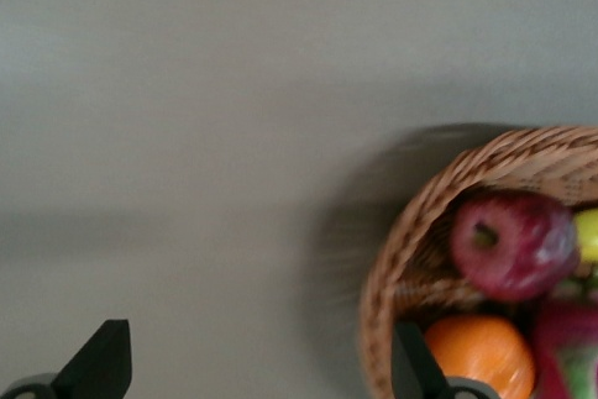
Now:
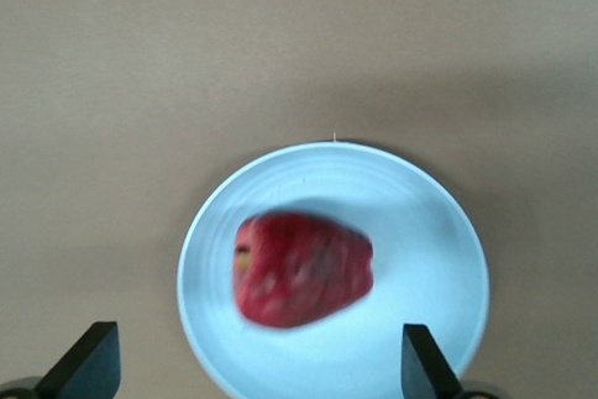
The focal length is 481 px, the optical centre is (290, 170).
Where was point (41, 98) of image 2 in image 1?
out of view
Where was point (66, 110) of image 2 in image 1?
out of view
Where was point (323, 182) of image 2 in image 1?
out of view
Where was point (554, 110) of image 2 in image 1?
out of view
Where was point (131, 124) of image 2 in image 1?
out of view
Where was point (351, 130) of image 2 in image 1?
out of view
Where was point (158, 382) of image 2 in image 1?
out of view
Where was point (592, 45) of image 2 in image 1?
[6, 128]
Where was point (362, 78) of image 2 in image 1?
out of view
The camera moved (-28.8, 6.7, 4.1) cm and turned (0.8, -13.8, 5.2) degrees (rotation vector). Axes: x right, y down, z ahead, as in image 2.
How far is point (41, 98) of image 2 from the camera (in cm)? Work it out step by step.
Match in image 1: out of view, so can't triangulate
Estimated depth ~ 32.4 cm
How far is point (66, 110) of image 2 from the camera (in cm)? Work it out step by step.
Match in image 1: out of view, so can't triangulate
Estimated depth ~ 32.4 cm
